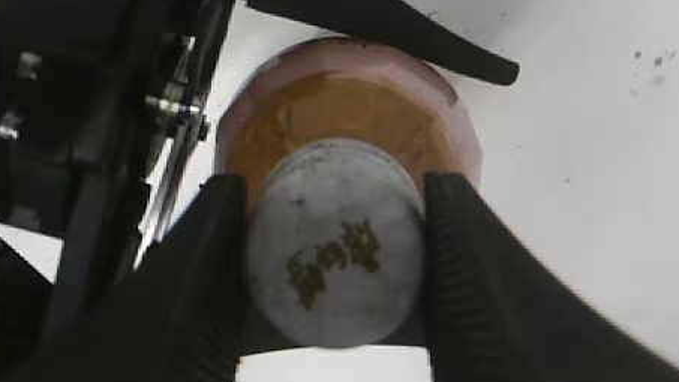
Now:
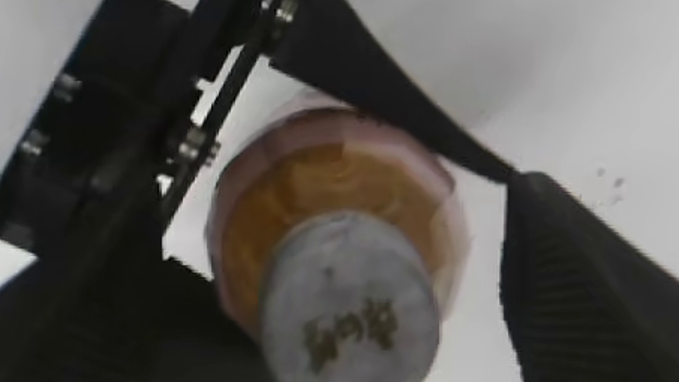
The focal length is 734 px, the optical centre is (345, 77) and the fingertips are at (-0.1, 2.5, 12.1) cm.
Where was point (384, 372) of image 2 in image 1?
[375, 295]
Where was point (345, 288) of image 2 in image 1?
[320, 217]
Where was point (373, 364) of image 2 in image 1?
[363, 289]
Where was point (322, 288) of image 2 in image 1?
[296, 221]
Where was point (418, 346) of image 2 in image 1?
[405, 262]
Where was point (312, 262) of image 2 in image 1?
[282, 197]
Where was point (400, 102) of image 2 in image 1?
[383, 19]
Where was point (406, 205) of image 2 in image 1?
[398, 122]
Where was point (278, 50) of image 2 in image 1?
out of view
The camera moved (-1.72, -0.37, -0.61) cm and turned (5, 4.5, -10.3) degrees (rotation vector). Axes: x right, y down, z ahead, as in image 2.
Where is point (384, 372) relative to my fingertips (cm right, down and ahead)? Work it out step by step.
Same point in image 1: (375, 295)
Lens distortion: small
Corrected for the turn = (375, 295) rotated by (-5, -4.5, 10.3) degrees = (271, 364)
Shift in x = 271 - 384 = -113 px
Pixels from centre = 271 - 345 = -74 px
Depth = (focal length * move right - pixels from centre * move ahead) / shift = (734 * (-1.72) - (-74) * (-0.61)) / (-113) = (-1262.48 - 45.14) / (-113) = -1307.62 / (-113) = 11.6 cm
Right of the camera = (x - centre x) * depth / focal length = (384 - 345) * 11.6 / 734 = 0.6 cm
Down from the camera = (y - centre y) * depth / focal length = (372 - 77) * 11.6 / 734 = 4.7 cm
Offset = (right, down, depth) - fingertips = (0.6, 4.7, 11.6) - (-0.1, 2.5, 12.1) = (0.7, 2.2, -0.5) cm
Between the fingers? maybe
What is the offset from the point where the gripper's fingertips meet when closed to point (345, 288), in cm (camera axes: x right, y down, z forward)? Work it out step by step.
Same point in image 1: (320, 217)
Lens distortion: small
Corrected for the turn = (320, 217) rotated by (-5, -4.5, 10.3) degrees = (230, 273)
Shift in x = 230 - 345 = -115 px
Pixels from centre = 230 - 345 = -115 px
Depth = (focal length * move right - pixels from centre * move ahead) / shift = (734 * (-1.72) - (-115) * (-0.61)) / (-115) = (-1262.48 - 70.15) / (-115) = -1332.63 / (-115) = 11.6 cm
Right of the camera = (x - centre x) * depth / focal length = (345 - 345) * 11.6 / 734 = 0.0 cm
Down from the camera = (y - centre y) * depth / focal length = (288 - 77) * 11.6 / 734 = 3.3 cm
Offset = (right, down, depth) - fingertips = (0.0, 3.3, 11.6) - (-0.1, 2.5, 12.1) = (0.1, 0.8, -0.5) cm
Between the fingers? yes
